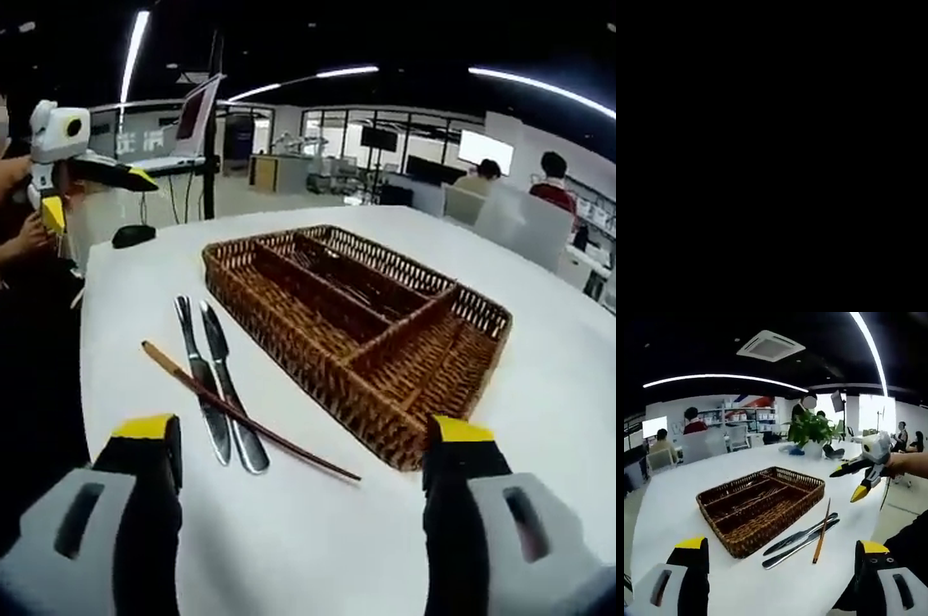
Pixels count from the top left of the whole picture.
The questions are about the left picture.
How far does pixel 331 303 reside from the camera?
0.966ft

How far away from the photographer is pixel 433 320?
306 millimetres

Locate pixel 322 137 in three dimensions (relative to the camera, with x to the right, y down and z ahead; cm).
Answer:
(34.7, -363.6, 498.9)

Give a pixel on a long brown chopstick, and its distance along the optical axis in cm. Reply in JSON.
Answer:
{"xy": [247, 419], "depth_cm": 18.8}

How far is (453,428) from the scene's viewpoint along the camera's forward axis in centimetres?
9.3

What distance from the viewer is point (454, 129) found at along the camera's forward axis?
3.960 metres

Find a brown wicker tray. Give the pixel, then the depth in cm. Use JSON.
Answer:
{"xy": [296, 359], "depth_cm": 22.3}

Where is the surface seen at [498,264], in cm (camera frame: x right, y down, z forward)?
(54.5, -12.1, 62.7)

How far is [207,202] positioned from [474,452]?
0.912 metres

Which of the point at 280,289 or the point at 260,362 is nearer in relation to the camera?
the point at 260,362

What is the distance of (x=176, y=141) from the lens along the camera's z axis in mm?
701

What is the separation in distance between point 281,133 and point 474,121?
4.237 metres

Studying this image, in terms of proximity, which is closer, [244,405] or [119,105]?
[244,405]

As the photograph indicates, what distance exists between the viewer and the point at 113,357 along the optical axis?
0.723 ft

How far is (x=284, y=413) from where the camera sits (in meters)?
0.205

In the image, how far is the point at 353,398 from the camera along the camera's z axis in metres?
0.181

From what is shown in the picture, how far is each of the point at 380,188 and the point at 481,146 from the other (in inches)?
97.73

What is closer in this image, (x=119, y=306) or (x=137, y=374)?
(x=137, y=374)

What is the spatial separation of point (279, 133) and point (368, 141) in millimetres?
2639
